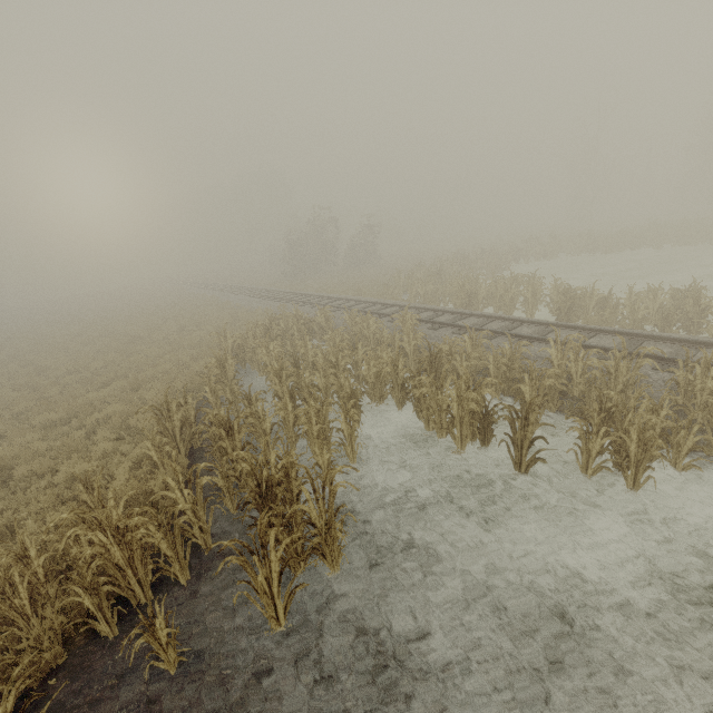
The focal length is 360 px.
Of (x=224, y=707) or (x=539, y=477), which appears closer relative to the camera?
(x=224, y=707)

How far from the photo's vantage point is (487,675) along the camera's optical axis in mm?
4152

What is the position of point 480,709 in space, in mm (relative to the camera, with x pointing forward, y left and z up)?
(3883, -1353, -3840)

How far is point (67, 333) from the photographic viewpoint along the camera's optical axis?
27.2 meters

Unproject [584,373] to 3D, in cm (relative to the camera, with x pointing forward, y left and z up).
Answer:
(822, -525, -40)

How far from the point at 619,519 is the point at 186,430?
9.94 metres

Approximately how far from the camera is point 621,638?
4344mm

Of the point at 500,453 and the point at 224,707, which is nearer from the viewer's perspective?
the point at 224,707

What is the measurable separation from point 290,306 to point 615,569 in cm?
2084

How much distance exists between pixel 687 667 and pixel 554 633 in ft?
4.36

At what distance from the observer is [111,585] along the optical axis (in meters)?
5.06

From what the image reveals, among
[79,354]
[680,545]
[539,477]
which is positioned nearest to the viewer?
[680,545]

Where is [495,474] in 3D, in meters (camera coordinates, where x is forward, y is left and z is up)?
(7.30, -2.84, -2.41)

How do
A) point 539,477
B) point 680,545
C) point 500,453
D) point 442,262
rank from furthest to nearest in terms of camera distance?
point 442,262
point 500,453
point 539,477
point 680,545

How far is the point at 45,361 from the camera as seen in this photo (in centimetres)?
1931

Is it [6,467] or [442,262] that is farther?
[442,262]

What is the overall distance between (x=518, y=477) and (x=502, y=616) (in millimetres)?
2833

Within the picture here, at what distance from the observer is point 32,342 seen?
2605cm

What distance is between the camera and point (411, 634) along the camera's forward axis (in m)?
4.66

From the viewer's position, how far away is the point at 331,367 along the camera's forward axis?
420 inches

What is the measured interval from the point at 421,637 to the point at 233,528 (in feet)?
12.5
